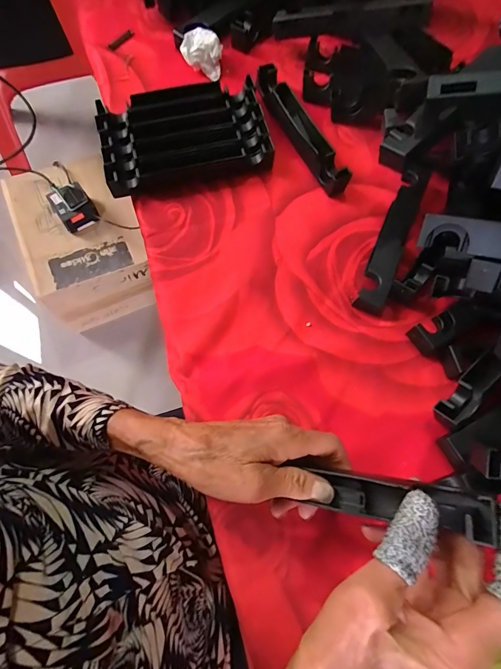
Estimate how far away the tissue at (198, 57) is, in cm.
48.3
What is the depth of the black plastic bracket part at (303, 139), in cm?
44.5
